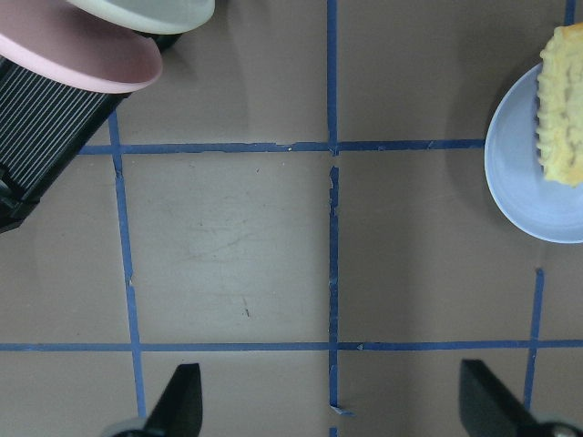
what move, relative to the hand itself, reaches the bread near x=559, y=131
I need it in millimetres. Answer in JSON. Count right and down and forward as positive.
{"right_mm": 241, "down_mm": -114, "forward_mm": 262}
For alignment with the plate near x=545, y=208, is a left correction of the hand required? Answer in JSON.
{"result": false}
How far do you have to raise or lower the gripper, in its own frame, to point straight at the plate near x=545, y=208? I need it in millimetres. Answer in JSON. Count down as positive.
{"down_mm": -35}
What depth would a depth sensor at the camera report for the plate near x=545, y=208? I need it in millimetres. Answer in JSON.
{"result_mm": 467}
